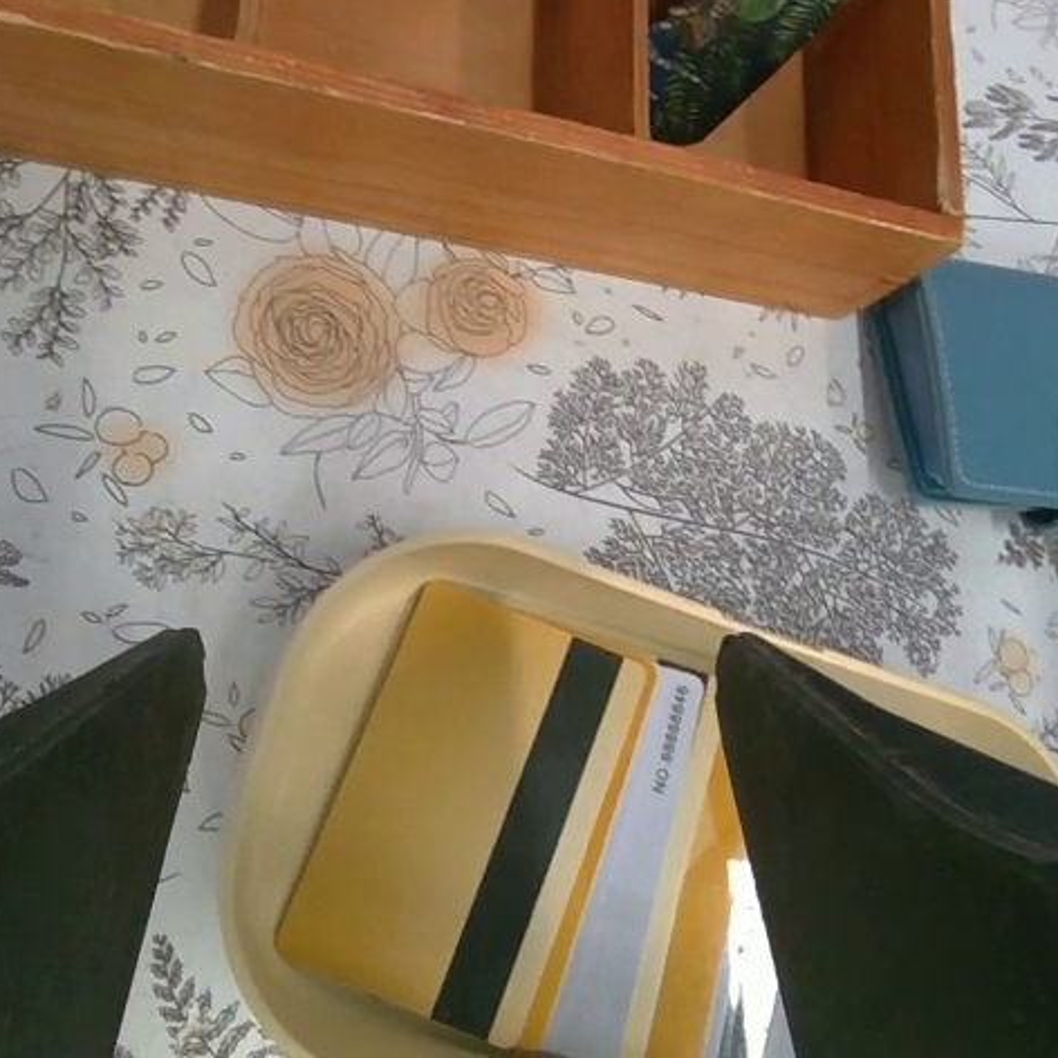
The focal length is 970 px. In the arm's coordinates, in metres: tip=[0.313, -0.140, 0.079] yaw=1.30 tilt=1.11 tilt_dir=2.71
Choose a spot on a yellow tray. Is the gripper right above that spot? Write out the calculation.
Yellow tray: pixel (321, 1018)
Where the gripper would land: (374, 676)
Error right in the picture: about -0.009 m
Error up in the picture: about -0.067 m
Picture right, in the arm's axes = (cos(yaw), sin(yaw)) = (cos(1.30), sin(1.30)) = (0.267, 0.964)
Picture up, in the arm's axes = (-sin(yaw), cos(yaw)) = (-0.964, 0.267)
Move = error right * picture right + error up * picture up = -0.009 * (0.267, 0.964) + (-0.067) * (-0.964, 0.267) = (0.062, -0.027) m
Goal = tip + move = (0.313, -0.140) + (0.062, -0.027) = (0.375, -0.167) m
Length of the move = sqrt(0.062^2 + (-0.027)^2) = 0.068 m
Lined up (within 0.02 m)? 0.068 >= 0.02, so no
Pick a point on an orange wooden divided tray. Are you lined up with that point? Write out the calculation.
Orange wooden divided tray: pixel (413, 106)
Where the gripper would land: (374, 676)
Error right in the picture: about -0.004 m
Error up in the picture: about 0.111 m
Picture right, in the arm's axes = (cos(yaw), sin(yaw)) = (cos(1.30), sin(1.30)) = (0.267, 0.964)
Picture up, in the arm's axes = (-sin(yaw), cos(yaw)) = (-0.964, 0.267)
Move = error right * picture right + error up * picture up = -0.004 * (0.267, 0.964) + 0.111 * (-0.964, 0.267) = (-0.108, 0.026) m
Goal = tip + move = (0.313, -0.140) + (-0.108, 0.026) = (0.205, -0.114) m
Length of the move = sqrt((-0.108)^2 + 0.026^2) = 0.111 m
Lined up (within 0.02 m)? 0.111 >= 0.02, so no
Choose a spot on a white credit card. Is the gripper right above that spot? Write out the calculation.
White credit card: pixel (613, 933)
Where the gripper would land: (374, 676)
Error right in the picture: about 0.051 m
Error up in the picture: about -0.054 m
Picture right, in the arm's axes = (cos(yaw), sin(yaw)) = (cos(1.30), sin(1.30)) = (0.267, 0.964)
Picture up, in the arm's axes = (-sin(yaw), cos(yaw)) = (-0.964, 0.267)
Move = error right * picture right + error up * picture up = 0.051 * (0.267, 0.964) + (-0.054) * (-0.964, 0.267) = (0.066, 0.035) m
Goal = tip + move = (0.313, -0.140) + (0.066, 0.035) = (0.379, -0.105) m
Length of the move = sqrt(0.066^2 + 0.035^2) = 0.075 m
Lined up (within 0.02 m)? 0.075 >= 0.02, so no
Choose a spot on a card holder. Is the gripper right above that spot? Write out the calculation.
Card holder: pixel (1047, 384)
Where the gripper would land: (374, 676)
Error right in the picture: about 0.182 m
Error up in the picture: about 0.082 m
Picture right, in the arm's axes = (cos(yaw), sin(yaw)) = (cos(1.30), sin(1.30)) = (0.267, 0.964)
Picture up, in the arm's axes = (-sin(yaw), cos(yaw)) = (-0.964, 0.267)
Move = error right * picture right + error up * picture up = 0.182 * (0.267, 0.964) + 0.082 * (-0.964, 0.267) = (-0.030, 0.197) m
Goal = tip + move = (0.313, -0.140) + (-0.030, 0.197) = (0.283, 0.057) m
Length of the move = sqrt((-0.030)^2 + 0.197^2) = 0.199 m
Lined up (within 0.02 m)? 0.199 >= 0.02, so no
